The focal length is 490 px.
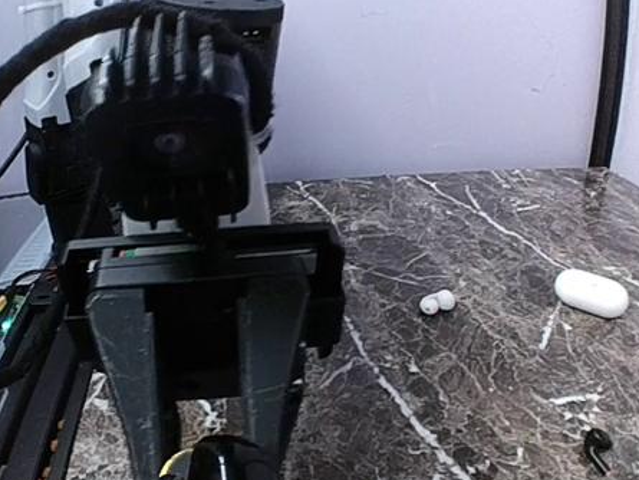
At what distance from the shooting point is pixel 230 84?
0.312ft

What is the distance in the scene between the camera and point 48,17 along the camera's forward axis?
304 millimetres

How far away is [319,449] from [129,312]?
16.5 cm

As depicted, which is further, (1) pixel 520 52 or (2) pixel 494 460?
(1) pixel 520 52

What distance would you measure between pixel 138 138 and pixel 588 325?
372 millimetres

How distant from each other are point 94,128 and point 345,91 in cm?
58.7

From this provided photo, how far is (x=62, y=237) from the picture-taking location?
40.9 cm

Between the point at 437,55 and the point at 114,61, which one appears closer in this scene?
the point at 114,61

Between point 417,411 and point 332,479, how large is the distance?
0.235 ft

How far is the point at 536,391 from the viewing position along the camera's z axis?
0.29 metres

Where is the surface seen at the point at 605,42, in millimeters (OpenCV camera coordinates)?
(476, -322, 678)

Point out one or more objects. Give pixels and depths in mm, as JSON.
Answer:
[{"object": "marble table", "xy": [503, 391], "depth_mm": 297}]

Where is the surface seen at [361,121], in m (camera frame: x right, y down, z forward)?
(0.059, -0.164, 0.671)

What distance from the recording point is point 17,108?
564 mm

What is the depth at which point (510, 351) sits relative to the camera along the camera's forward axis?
333 mm

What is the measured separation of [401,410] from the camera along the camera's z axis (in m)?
0.29

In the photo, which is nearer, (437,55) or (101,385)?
(101,385)

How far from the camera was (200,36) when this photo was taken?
0.10m
